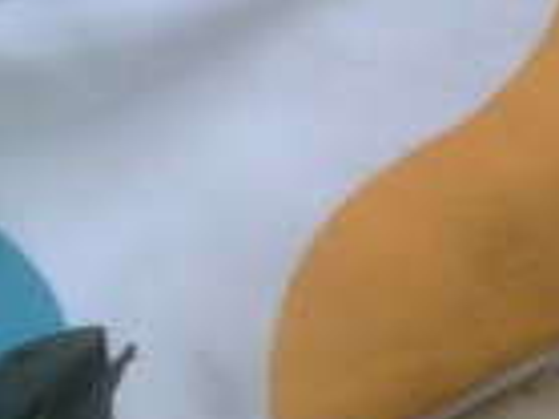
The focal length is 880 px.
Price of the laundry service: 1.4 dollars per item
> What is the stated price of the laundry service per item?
1.4 dollars
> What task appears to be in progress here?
The gripper appears to be approaching a piece of fabric, possibly to grasp or fold it.
> The spot @ (444, 138) to the spot at (351, 275), how far? Tell me briefly.
My estimate is 32 mm.
> Camera-to-spot @ (444, 138) range? Tell me briefly.
That's 155 mm.
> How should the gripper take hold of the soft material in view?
Pinch it gently by its edge.
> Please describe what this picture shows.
The picture is a blurry close-up of a white, fabric-like surface with a large orange shape on the right and a teal shape on the left, with a dark gripper tip at the lower left.
